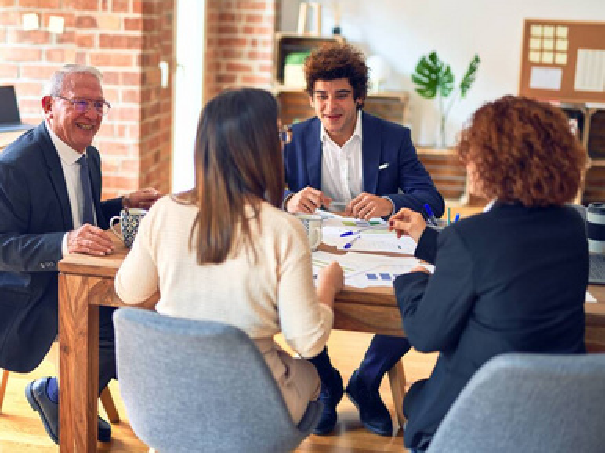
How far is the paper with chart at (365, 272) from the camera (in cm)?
238.1
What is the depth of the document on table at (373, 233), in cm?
269.1
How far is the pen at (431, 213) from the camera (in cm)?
281.8
